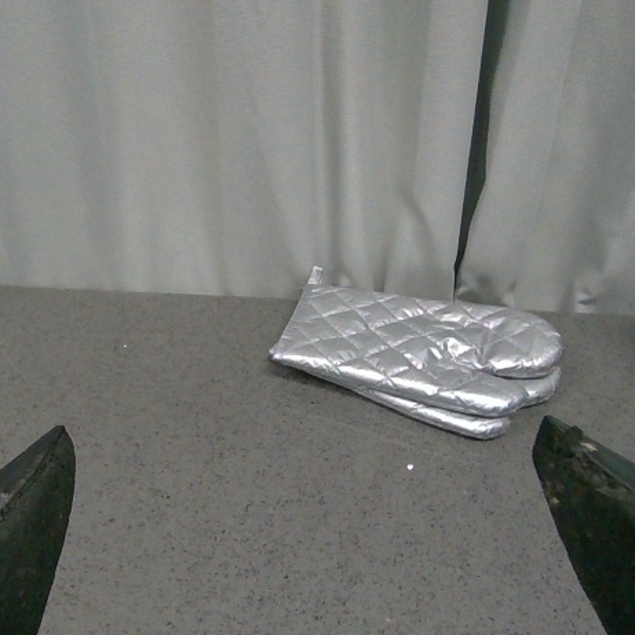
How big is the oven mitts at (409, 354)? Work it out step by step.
True span ≈ 25.5 cm
Endpoints: (285, 328), (556, 386)
Apparent span = sqrt((556 - 285)^2 + (386 - 328)^2) = 277 px
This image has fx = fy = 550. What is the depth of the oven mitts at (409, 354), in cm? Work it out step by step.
Depth = focal length * true span / apparent span = 550 * 25.5 / 277 = 50.6 cm
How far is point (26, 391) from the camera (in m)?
0.51
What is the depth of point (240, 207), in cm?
59.9
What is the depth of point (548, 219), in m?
0.60
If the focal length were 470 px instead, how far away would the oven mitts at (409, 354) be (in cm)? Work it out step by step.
Depth = focal length * true span / apparent span = 470 * 25.5 / 277 = 43.3 cm
